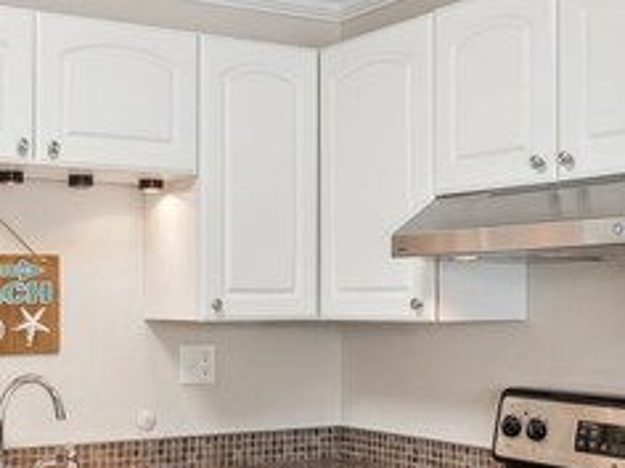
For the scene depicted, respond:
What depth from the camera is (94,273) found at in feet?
10.5

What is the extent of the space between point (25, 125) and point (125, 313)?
719 millimetres

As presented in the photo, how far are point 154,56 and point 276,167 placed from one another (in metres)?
0.46

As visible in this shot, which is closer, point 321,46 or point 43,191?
point 43,191

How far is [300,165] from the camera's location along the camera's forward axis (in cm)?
324

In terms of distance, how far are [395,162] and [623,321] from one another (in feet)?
2.22

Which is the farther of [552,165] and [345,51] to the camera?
[345,51]

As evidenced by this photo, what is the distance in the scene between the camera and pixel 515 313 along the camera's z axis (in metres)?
3.07

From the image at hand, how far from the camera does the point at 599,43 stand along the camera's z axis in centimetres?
251

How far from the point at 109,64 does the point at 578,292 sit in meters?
1.30

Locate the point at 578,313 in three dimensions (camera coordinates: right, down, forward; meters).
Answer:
(0.65, 0.20, 2.96)

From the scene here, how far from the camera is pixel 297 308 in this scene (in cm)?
320

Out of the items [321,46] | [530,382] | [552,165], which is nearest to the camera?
[552,165]

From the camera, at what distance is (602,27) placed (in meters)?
2.50

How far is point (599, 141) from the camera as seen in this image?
2495mm

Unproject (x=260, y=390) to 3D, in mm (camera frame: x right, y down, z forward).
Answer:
(-159, 480, 3515)

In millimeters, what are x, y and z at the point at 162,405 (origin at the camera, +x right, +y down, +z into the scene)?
(-434, 500, 3291)

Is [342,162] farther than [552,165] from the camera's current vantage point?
Yes

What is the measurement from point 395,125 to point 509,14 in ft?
1.44

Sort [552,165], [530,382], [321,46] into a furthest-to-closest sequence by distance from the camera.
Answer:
[321,46], [530,382], [552,165]

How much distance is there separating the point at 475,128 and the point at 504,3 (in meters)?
0.29

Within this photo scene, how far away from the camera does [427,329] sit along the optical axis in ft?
11.2

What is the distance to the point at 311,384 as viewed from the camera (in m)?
3.63
